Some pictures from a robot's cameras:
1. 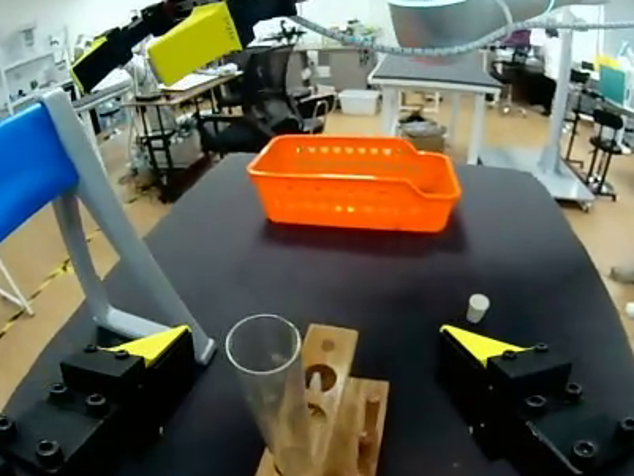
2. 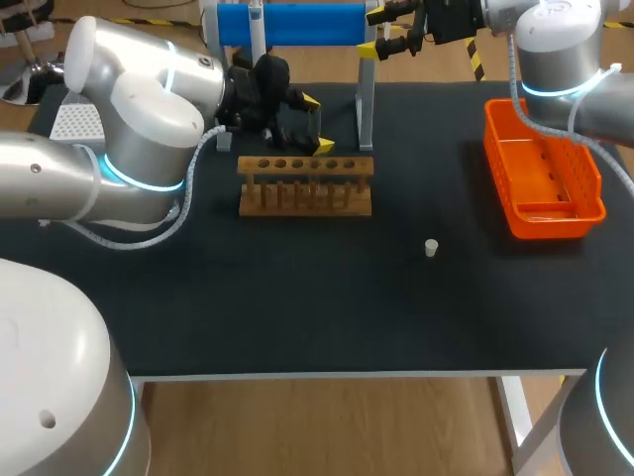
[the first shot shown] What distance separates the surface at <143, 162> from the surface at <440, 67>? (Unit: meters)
approximately 2.43 meters

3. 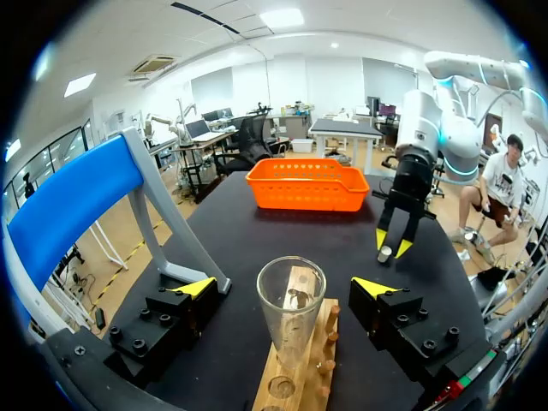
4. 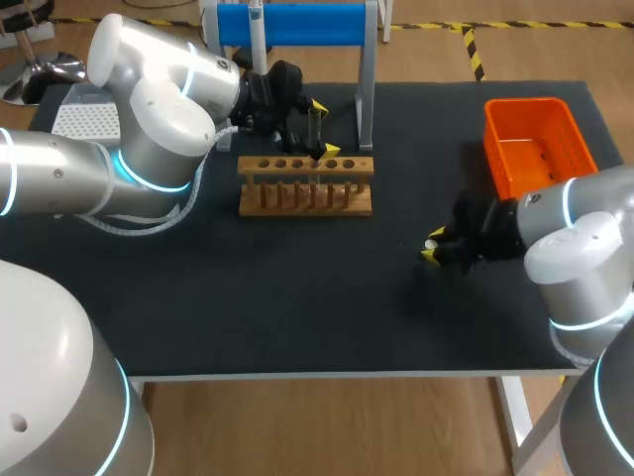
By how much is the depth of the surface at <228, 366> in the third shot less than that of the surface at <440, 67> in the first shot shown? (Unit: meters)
1.65 meters

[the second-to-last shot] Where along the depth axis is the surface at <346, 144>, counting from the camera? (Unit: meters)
approximately 3.82 meters

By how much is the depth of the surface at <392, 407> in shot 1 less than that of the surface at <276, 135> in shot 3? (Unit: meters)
3.47 meters

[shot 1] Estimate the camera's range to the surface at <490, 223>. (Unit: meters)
approximately 0.47 meters

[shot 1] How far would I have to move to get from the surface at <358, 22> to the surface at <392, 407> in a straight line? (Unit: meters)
approximately 4.21 meters

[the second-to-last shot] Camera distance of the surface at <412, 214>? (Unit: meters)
approximately 0.26 meters

